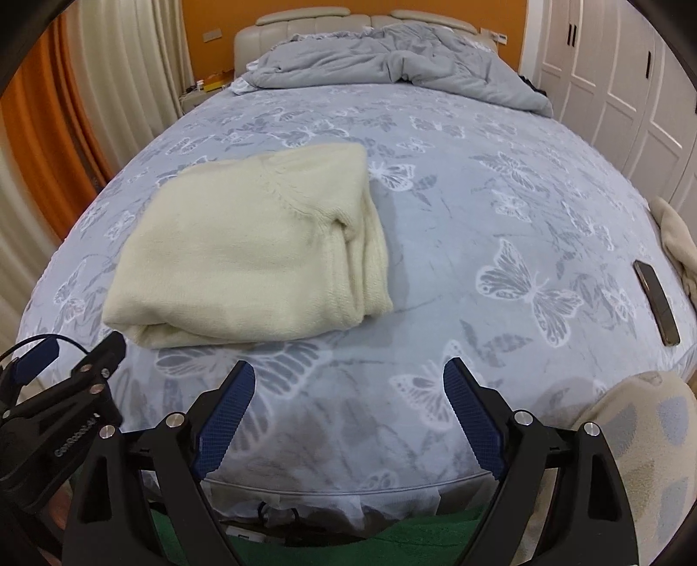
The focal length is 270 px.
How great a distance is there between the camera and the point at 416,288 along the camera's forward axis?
239 mm

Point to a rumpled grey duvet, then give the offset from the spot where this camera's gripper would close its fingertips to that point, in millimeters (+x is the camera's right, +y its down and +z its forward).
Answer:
(392,65), offset (169, -952, 659)

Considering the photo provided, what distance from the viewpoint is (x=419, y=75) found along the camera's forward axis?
0.794 meters

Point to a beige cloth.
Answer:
(680,244)

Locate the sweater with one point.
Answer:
(257,253)

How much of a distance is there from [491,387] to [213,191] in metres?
0.299

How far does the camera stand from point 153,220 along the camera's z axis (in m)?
0.197

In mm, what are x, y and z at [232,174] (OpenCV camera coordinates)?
(-120, -122, 238)

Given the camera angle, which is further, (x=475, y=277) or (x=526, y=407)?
(x=475, y=277)

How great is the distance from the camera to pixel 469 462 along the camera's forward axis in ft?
0.501

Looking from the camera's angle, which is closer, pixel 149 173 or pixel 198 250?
pixel 198 250

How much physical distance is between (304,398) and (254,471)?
0.069 m

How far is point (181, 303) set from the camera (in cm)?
17.3

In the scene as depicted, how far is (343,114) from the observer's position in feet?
1.790

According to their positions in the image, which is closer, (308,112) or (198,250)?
(198,250)

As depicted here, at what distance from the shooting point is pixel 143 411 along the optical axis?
16.7 centimetres

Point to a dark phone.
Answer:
(656, 303)

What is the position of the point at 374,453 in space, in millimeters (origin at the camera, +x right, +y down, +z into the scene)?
(17, 110, 161)

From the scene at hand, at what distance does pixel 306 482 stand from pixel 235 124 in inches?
29.03

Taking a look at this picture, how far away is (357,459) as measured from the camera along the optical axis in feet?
0.524

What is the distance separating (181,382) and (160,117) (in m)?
1.939
